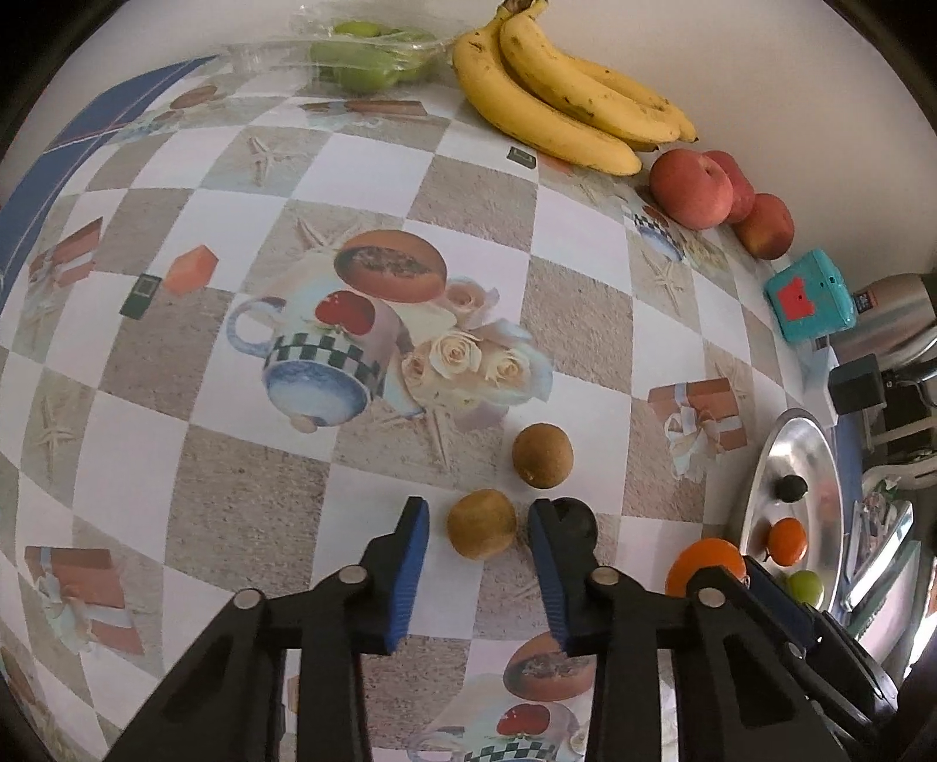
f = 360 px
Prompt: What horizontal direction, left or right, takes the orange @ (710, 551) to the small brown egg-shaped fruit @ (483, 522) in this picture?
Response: Left.

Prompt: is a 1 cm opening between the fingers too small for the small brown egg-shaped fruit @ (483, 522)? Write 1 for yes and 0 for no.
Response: 1

